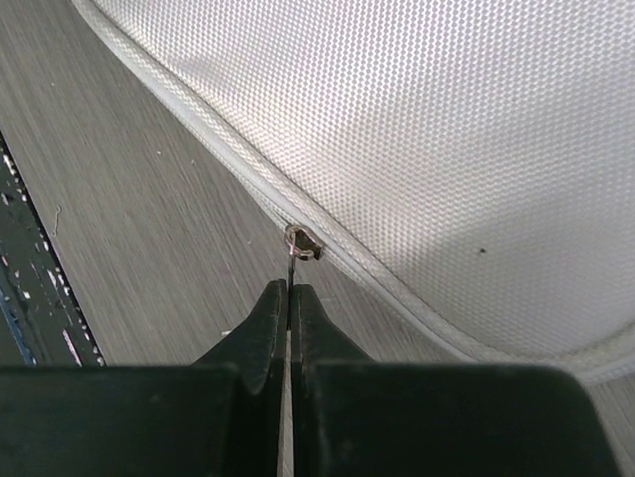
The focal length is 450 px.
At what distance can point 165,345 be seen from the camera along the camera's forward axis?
0.880 feet

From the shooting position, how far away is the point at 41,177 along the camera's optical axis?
0.941 feet

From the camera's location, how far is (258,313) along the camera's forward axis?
11.2 centimetres

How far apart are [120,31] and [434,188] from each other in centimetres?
10.7

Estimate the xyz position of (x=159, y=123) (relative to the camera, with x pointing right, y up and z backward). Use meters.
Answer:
(-0.091, 0.066, -0.253)

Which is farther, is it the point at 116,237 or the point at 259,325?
the point at 116,237

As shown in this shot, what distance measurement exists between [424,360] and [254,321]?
0.14 meters

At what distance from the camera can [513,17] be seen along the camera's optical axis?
0.348 feet

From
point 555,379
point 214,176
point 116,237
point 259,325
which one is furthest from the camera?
point 116,237

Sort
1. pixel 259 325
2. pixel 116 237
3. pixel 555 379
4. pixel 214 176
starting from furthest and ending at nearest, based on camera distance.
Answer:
pixel 116 237, pixel 214 176, pixel 259 325, pixel 555 379

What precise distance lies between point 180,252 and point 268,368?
0.19 metres

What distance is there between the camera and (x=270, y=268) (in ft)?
0.79

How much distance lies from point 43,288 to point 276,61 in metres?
0.26

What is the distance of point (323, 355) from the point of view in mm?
87

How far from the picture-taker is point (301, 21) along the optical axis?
116 millimetres

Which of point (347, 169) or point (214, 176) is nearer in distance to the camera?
point (347, 169)

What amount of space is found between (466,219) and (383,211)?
21 mm

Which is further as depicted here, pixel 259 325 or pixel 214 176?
pixel 214 176

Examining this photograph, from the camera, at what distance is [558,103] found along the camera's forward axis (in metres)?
0.11

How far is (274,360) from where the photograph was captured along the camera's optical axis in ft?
0.28

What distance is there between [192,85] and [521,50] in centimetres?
8.5

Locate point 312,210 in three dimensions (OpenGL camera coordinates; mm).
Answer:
(-1, 7, -120)

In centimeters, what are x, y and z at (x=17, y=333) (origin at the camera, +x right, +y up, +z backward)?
(-21.4, -6.8, -30.7)
